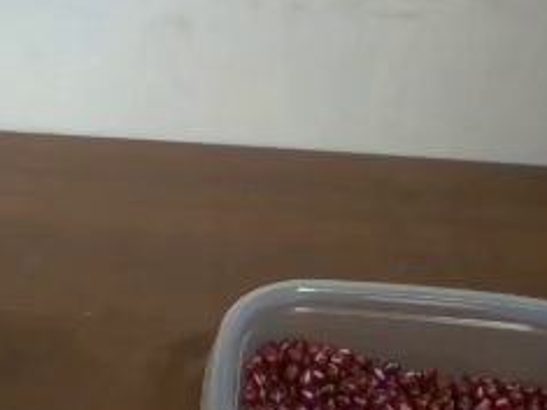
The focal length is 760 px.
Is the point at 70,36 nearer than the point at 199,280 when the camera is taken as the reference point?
No

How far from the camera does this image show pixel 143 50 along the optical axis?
23.35 inches

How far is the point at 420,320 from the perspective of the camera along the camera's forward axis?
31.6cm

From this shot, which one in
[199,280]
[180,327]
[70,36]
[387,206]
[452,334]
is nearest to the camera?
[452,334]

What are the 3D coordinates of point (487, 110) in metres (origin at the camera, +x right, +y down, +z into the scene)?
(0.165, -0.073, 0.610)

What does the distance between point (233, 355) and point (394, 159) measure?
1.242 feet

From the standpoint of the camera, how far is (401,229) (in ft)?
1.72

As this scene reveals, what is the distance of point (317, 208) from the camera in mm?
539

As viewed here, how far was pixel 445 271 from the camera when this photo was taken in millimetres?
478

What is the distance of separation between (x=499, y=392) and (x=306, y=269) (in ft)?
0.57

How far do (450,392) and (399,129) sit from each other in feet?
1.10

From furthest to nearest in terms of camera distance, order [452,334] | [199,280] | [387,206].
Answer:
[387,206] > [199,280] > [452,334]

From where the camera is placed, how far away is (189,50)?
1.944 ft

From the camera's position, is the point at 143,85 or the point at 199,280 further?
the point at 143,85

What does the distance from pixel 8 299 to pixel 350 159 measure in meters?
0.31

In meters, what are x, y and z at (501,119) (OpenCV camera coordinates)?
(0.176, -0.066, 0.614)

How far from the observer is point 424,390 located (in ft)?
1.02

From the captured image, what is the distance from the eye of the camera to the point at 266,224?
513 millimetres

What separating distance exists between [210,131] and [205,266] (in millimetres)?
189

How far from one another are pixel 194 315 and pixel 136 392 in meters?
0.07

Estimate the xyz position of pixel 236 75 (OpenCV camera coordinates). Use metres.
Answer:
(-0.031, -0.102, 0.602)

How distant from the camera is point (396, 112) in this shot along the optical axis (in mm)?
613
